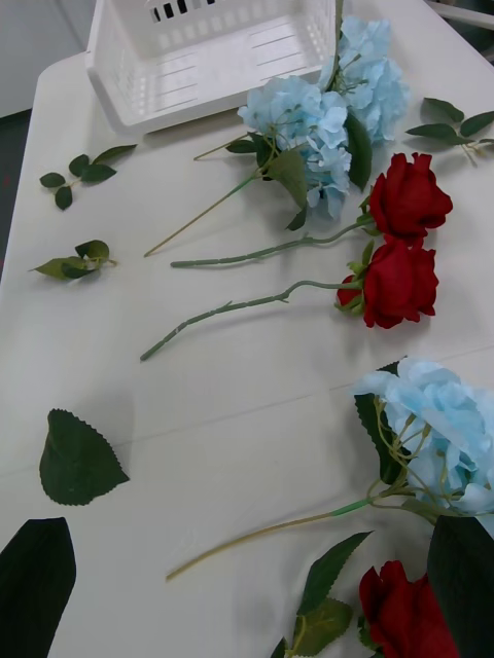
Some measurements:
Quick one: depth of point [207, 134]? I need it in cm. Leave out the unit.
61.3
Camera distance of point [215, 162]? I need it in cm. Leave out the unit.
57.3
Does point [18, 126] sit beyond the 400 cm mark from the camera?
no
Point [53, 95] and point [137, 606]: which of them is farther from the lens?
point [53, 95]
